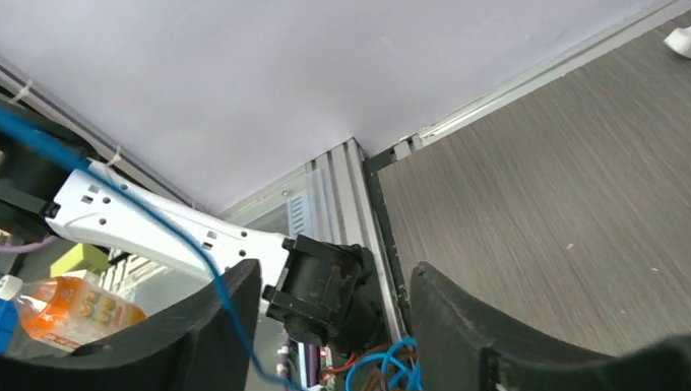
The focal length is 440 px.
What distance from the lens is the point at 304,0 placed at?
532 millimetres

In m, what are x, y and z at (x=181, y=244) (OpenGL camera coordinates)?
(-0.138, -0.041, -0.366)

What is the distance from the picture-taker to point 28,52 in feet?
1.750

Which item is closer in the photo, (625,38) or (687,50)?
(687,50)

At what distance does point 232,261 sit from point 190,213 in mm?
56

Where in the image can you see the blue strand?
(181, 235)

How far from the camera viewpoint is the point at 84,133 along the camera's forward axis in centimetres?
59.3

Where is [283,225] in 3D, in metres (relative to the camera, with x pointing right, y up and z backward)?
(-0.093, -0.046, -0.656)

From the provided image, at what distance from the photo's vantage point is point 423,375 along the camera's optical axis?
0.123 m

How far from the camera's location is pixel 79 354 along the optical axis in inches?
2.74

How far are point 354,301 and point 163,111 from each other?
391mm

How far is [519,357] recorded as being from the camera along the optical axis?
0.065 m

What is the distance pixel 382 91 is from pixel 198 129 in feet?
0.892

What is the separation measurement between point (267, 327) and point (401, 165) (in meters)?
0.276

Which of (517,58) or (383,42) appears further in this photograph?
(517,58)

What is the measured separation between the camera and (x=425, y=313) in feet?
0.392

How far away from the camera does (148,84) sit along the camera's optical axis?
0.583 m

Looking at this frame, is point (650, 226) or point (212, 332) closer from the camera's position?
point (212, 332)
